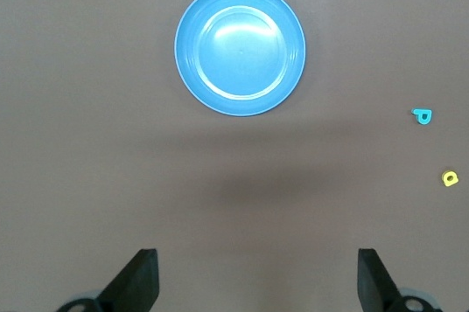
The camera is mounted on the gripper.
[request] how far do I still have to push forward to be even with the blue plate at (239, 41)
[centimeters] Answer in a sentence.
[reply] Along the tool axis, the blue plate sits beyond the tool tip by 38.0 cm.
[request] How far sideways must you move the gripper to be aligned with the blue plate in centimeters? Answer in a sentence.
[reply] The lateral move that lines the hand up with the blue plate is 5.4 cm to the left.
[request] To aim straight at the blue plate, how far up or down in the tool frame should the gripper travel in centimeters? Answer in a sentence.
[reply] In the gripper frame, the vertical correction needed to align with the blue plate is 16.5 cm up.
